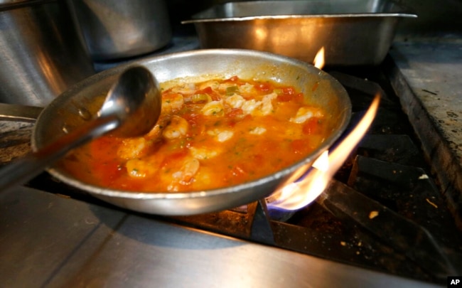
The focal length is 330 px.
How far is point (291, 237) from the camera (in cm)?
24.5
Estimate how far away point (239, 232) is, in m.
0.253
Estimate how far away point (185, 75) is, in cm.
40.6
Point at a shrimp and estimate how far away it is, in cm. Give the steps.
Pixel: (142, 168)
Opposite edges: (126, 169), (159, 166)
Span in the image = √((159 - 126)² + (169 - 166)²) = 33 px
True span ≈ 2.8 cm
Depth = focal length · true span / span in the image = 330 · 2.8 / 33 = 28.0 cm
